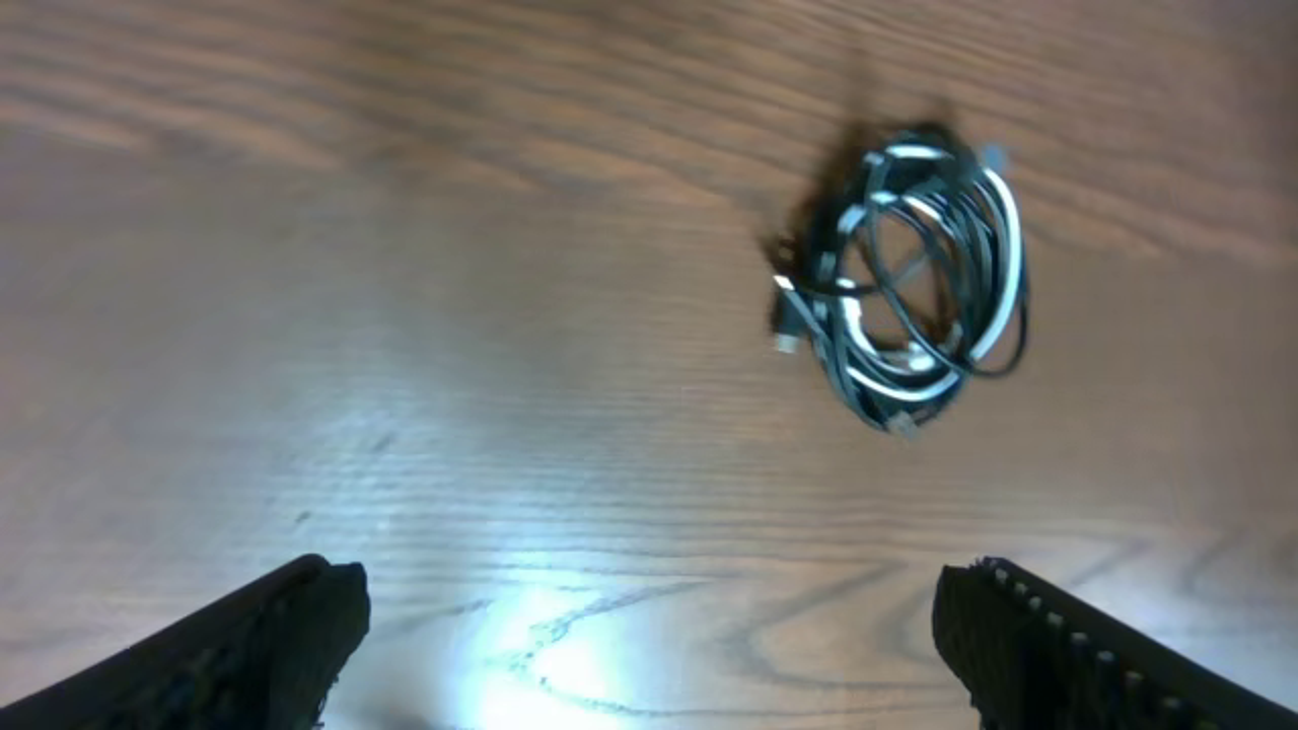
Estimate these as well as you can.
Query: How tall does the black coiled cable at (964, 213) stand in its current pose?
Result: About 3.1 centimeters.
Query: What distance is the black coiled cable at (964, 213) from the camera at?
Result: About 31.2 centimeters.
